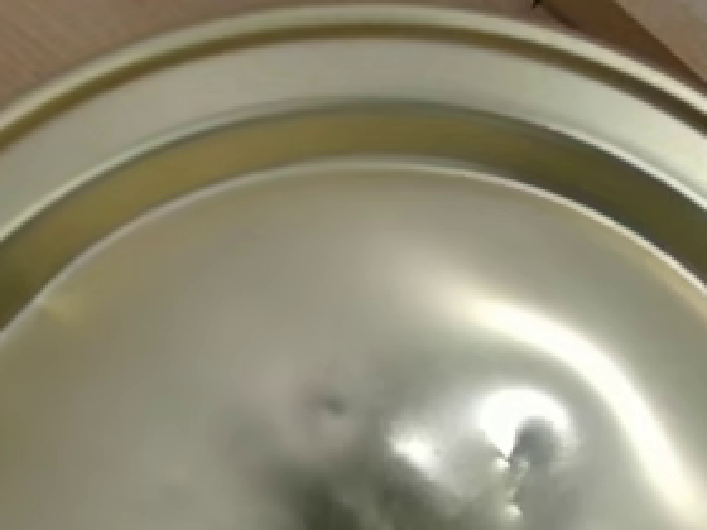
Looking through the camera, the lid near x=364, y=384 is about 5 in away.
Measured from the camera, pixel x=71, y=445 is 5 in away.
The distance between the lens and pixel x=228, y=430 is 5 in.
